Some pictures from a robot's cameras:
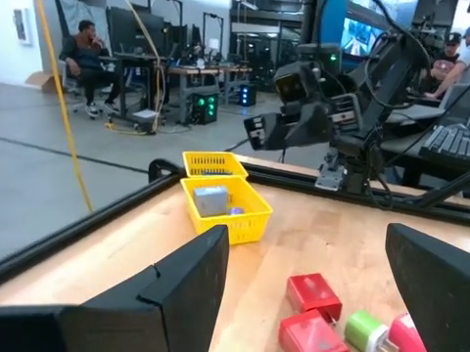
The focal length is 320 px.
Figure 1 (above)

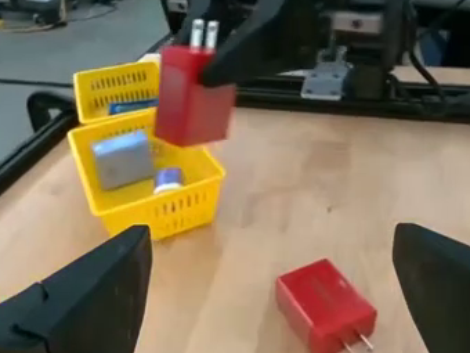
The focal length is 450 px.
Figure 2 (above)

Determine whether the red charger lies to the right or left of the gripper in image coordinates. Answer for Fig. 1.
right
